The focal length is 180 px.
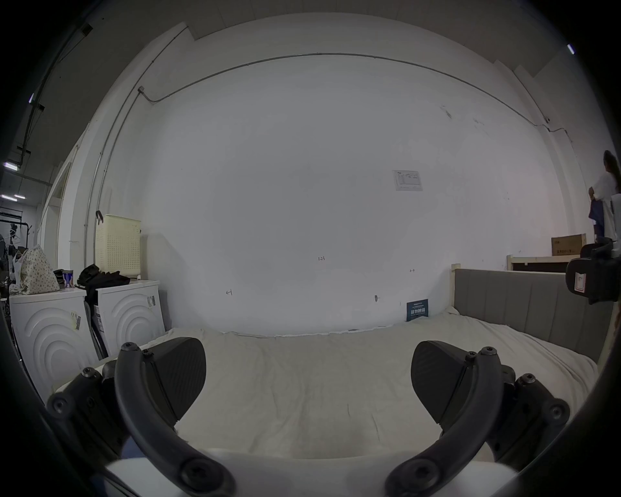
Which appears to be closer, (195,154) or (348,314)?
(348,314)

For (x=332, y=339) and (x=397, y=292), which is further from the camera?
(x=397, y=292)

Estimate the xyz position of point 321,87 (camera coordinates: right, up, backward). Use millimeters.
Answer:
(99, 1429, -1210)

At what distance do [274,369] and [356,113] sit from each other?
1753mm

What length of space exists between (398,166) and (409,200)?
0.264m

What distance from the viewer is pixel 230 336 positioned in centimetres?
97.5

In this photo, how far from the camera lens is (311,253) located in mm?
1149

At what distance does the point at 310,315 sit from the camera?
112.4cm

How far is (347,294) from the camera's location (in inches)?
44.31

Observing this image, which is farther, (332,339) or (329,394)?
(332,339)

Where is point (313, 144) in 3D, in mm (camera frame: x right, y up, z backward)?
(18, 754, -1181)

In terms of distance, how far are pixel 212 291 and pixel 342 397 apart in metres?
1.079

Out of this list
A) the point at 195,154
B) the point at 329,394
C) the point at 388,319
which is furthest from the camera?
the point at 195,154

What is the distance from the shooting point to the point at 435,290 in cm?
109.7

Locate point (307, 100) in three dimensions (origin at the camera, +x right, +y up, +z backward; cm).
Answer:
(-2.5, 123.7, -120.3)

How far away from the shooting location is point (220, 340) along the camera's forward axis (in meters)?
0.907

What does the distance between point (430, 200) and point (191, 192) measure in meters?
1.818

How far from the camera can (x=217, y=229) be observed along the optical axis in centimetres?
118.5

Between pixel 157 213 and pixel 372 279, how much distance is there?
181.7cm

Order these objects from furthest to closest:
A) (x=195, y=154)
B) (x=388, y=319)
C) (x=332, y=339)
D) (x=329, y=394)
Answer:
(x=195, y=154) → (x=388, y=319) → (x=332, y=339) → (x=329, y=394)

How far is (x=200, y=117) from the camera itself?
1.242m

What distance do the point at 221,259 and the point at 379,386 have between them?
1.162 metres

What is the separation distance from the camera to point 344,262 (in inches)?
44.85
